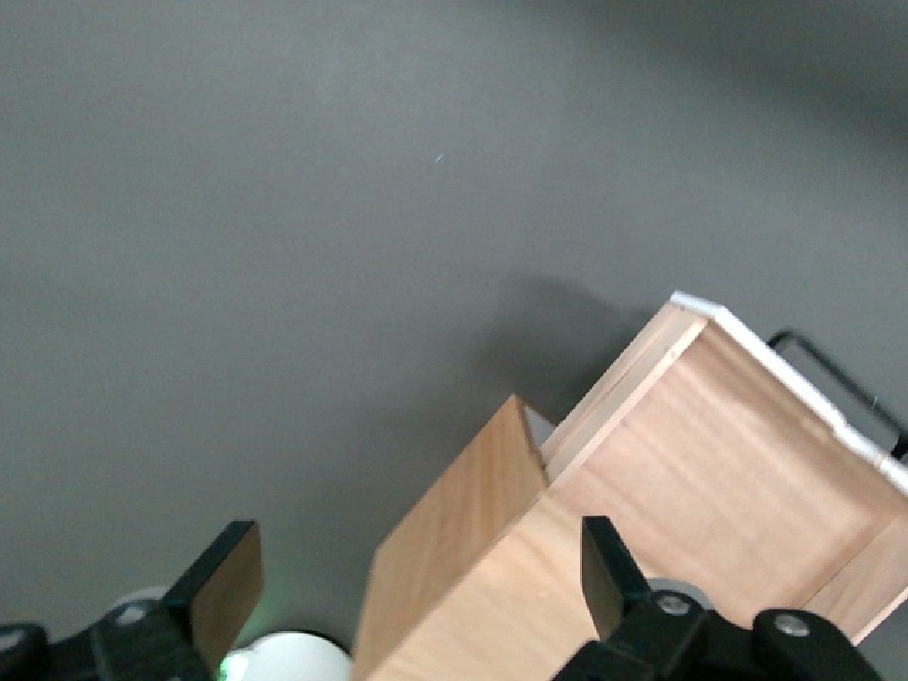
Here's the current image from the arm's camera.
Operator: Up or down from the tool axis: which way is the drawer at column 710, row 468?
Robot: down
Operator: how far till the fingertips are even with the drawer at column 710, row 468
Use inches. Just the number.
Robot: 13.1
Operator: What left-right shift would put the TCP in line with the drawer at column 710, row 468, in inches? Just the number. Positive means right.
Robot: 9.5
